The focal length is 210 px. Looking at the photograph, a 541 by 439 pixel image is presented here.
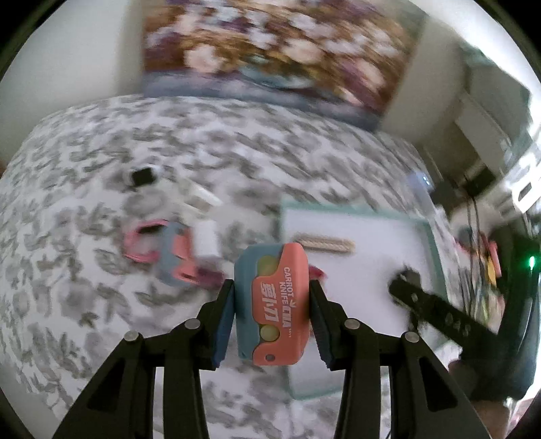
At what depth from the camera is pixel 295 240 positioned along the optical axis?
247mm

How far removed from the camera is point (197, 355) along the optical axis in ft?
0.21

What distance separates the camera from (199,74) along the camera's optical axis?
1.088 ft

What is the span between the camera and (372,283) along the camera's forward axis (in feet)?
0.85

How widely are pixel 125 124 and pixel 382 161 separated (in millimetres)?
558

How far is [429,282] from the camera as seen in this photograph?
282 millimetres

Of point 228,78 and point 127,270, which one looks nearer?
point 127,270

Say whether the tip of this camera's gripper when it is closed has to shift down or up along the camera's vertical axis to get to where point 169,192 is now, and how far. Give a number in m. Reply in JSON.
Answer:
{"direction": "up", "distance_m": 0.089}

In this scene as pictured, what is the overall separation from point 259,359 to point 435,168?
697mm

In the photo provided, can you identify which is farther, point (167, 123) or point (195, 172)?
point (167, 123)

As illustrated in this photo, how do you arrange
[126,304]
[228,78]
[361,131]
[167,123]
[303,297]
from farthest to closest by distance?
[361,131] → [228,78] → [167,123] → [126,304] → [303,297]

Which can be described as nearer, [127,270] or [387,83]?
[127,270]

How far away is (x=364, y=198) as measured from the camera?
330mm

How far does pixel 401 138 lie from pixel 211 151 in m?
0.55

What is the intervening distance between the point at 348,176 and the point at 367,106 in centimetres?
22.4

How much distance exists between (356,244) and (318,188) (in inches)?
4.11

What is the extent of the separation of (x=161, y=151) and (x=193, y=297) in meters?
0.24

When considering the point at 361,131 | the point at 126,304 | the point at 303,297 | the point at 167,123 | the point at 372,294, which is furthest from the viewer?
the point at 361,131

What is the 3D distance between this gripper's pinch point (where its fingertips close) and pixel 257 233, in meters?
0.14

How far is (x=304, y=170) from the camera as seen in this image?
0.33 m

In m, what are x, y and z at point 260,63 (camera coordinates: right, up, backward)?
(-0.019, 0.346, -0.323)

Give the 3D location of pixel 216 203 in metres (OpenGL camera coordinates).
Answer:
(-0.065, 0.034, -0.244)

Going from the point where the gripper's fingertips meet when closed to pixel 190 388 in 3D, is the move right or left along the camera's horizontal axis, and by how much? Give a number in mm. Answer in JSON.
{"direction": "left", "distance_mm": 23}

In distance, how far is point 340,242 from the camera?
0.825 ft

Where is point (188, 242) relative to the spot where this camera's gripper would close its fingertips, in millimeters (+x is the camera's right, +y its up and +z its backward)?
(-87, 23, -81)

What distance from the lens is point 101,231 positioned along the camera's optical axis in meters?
0.21

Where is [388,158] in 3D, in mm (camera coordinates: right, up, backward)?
(280, 172, -409)
